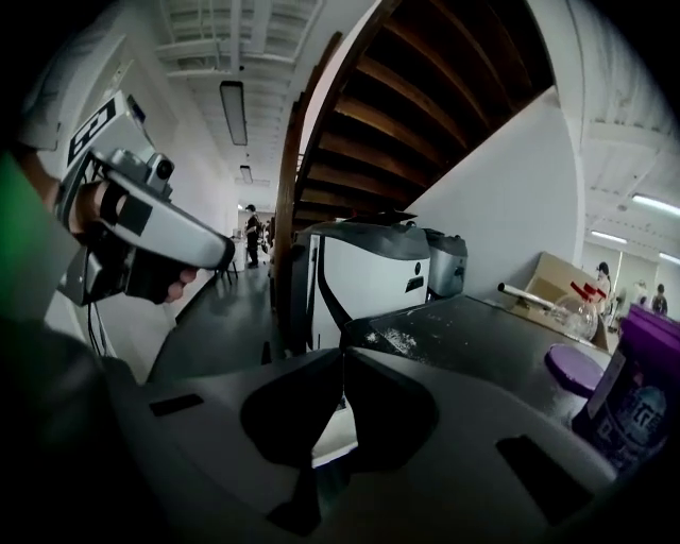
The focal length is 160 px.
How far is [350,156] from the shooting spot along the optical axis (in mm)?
1049

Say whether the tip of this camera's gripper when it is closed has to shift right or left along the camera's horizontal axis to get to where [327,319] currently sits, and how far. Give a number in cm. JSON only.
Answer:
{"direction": "left", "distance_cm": 5.8}

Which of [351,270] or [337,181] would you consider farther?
[337,181]

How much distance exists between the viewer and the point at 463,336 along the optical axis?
0.907 ft

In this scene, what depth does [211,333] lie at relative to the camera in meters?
1.25

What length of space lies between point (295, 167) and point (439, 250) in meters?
1.35

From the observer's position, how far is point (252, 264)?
157.03 inches

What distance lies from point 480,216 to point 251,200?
488.2 cm

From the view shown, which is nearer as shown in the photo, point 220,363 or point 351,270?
point 351,270

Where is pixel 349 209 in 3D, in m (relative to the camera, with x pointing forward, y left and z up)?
(1.666, -0.054, 0.642)

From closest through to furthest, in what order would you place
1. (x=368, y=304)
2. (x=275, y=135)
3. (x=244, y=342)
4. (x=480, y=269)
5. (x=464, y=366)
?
(x=464, y=366)
(x=368, y=304)
(x=480, y=269)
(x=244, y=342)
(x=275, y=135)

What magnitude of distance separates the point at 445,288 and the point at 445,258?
202 millimetres

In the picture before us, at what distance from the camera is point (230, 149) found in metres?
2.26

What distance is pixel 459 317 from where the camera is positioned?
0.36 m

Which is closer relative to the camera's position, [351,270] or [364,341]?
[364,341]

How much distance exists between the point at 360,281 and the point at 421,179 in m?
1.45

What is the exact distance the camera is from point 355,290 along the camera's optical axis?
55.1cm

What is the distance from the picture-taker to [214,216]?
262.3 centimetres

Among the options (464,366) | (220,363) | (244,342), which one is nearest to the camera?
(464,366)

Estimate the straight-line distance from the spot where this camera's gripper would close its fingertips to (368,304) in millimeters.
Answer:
447

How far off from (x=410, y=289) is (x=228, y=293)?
255.8 centimetres

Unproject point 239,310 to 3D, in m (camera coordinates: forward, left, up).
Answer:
(1.732, 1.275, -0.505)

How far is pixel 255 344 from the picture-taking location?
122.7 cm

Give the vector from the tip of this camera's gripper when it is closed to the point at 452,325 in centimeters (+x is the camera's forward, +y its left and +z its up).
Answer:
(21.2, -25.5, -7.6)

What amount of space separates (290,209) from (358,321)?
4.353 feet

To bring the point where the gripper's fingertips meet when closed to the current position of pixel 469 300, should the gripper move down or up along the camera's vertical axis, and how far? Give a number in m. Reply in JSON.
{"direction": "down", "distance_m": 0.057}

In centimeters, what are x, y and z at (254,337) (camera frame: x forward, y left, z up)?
(132.3, 83.5, -63.4)
